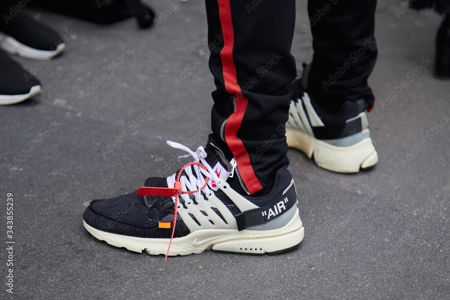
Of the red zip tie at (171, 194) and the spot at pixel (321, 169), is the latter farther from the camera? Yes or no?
yes

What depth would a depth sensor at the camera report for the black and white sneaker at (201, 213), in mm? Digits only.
823

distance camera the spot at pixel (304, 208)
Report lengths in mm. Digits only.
947

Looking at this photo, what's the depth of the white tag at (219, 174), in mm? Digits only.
811

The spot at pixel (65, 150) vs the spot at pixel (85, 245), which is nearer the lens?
spot at pixel (85, 245)

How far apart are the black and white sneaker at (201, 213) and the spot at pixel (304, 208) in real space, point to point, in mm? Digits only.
199

